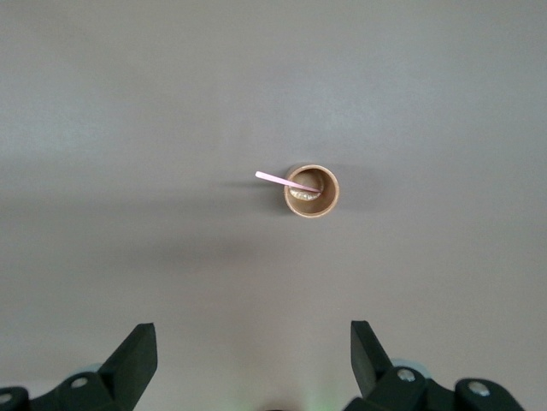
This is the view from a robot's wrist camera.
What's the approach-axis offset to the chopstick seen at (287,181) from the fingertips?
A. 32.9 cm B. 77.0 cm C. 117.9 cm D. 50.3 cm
A. 32.9 cm
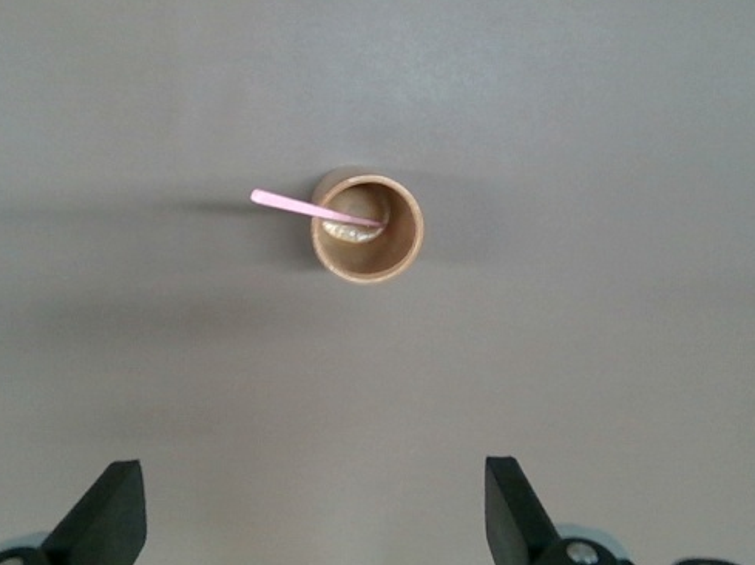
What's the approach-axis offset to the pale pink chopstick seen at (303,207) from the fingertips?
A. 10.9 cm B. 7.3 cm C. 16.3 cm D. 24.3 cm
D. 24.3 cm
